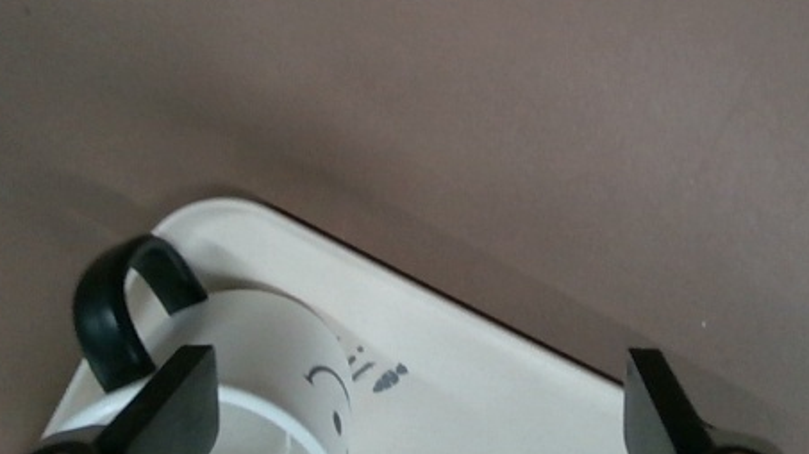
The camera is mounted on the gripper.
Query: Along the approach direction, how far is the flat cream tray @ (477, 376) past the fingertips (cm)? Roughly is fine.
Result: Around 12 cm
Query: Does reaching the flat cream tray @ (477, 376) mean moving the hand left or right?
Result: Right
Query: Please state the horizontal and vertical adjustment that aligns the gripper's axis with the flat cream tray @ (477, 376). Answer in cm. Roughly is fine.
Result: 2 cm right; 5 cm down
